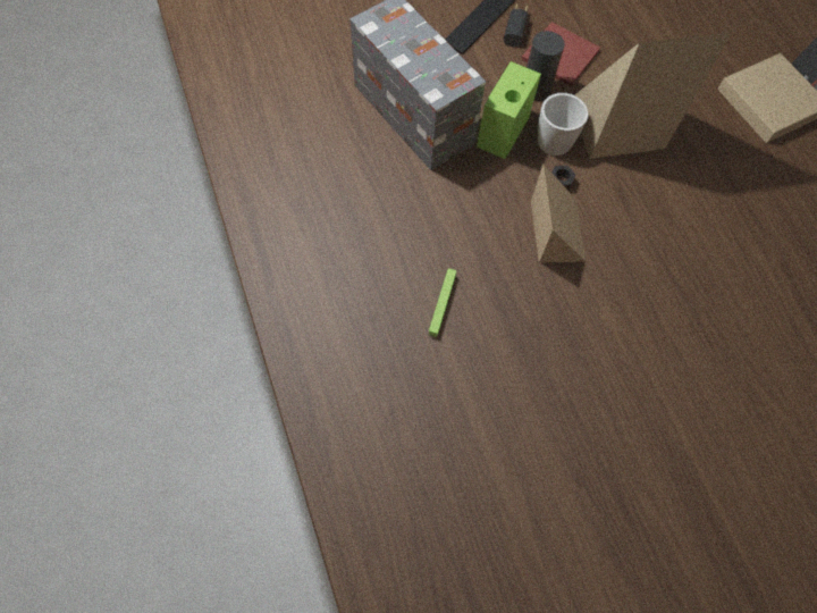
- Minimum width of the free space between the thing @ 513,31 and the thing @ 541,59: 5.0cm
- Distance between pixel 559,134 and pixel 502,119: 6.9cm
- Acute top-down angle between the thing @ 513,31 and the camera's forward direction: 12 deg
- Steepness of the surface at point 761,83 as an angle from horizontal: 0 deg
